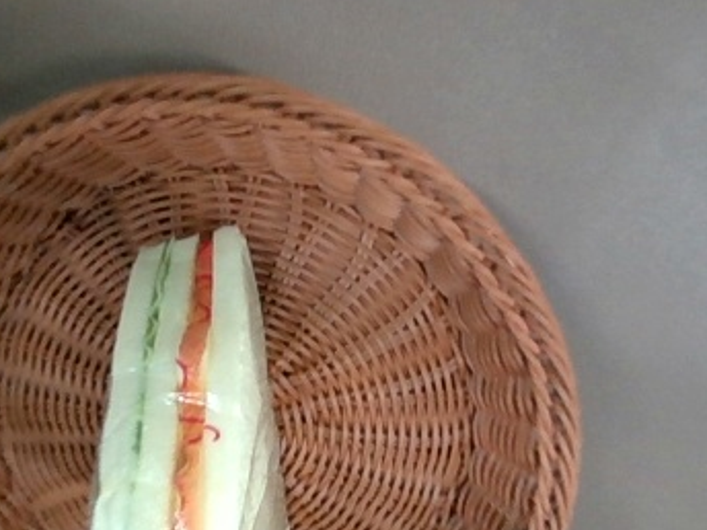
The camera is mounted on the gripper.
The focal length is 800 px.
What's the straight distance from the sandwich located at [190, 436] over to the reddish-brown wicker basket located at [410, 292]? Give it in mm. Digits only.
114

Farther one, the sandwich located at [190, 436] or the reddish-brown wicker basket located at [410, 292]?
reddish-brown wicker basket

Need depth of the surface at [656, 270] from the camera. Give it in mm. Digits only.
338

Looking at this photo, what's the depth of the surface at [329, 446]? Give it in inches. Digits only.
13.8

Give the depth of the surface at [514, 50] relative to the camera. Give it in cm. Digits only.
32.4

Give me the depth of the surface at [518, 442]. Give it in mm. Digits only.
316

